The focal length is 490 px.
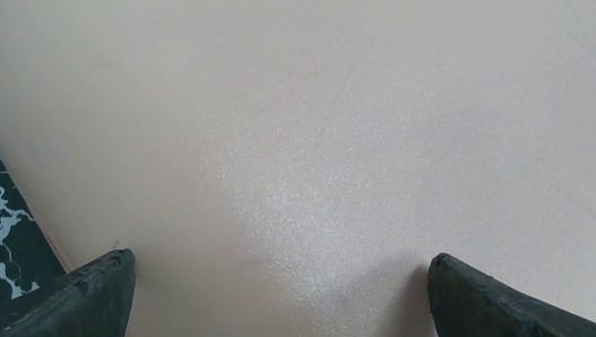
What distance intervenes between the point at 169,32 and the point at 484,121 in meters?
0.12

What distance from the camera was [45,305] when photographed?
0.10 meters

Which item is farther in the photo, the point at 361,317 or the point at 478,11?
the point at 478,11

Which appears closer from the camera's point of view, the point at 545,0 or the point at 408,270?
the point at 408,270

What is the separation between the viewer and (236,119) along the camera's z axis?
0.520 ft

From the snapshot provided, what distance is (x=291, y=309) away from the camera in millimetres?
143

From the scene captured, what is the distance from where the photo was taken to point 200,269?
0.474 feet

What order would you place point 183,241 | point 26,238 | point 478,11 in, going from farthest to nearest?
point 26,238 > point 478,11 > point 183,241

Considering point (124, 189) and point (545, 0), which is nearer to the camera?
point (124, 189)

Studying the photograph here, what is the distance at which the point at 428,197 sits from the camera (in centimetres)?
16.5

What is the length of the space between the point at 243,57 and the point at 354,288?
8.5 centimetres

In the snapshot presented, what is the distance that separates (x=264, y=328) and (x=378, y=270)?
4.0cm

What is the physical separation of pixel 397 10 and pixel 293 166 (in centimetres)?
7.8

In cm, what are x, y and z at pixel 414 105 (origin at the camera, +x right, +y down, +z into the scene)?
(4.1, -2.2, 17.7)

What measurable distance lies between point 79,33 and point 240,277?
0.312 ft

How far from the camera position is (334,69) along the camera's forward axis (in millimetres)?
174

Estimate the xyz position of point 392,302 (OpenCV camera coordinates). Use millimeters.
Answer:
(30, 42, 151)

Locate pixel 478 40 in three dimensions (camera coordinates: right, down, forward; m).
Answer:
(0.070, -0.049, 0.194)

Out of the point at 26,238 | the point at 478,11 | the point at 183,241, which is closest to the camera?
the point at 183,241

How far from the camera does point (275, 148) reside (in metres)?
0.16

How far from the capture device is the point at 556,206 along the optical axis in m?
0.18

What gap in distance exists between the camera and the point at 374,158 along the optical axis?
0.542 ft

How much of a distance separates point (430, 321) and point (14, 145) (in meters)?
0.15
